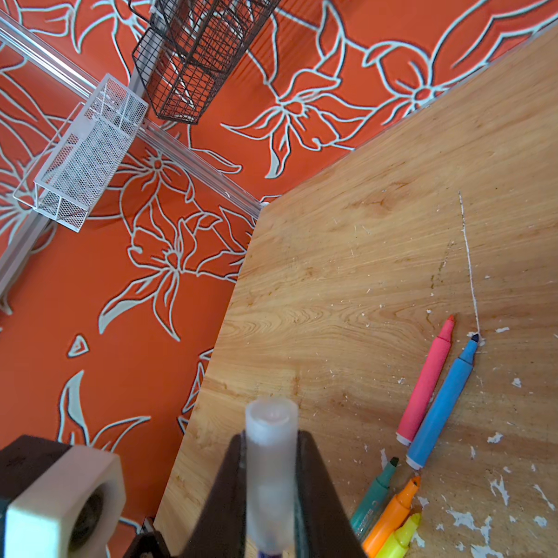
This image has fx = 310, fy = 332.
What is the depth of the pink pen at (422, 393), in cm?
27.8
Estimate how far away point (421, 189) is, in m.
0.425
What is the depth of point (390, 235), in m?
0.433
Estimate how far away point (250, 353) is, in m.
0.588
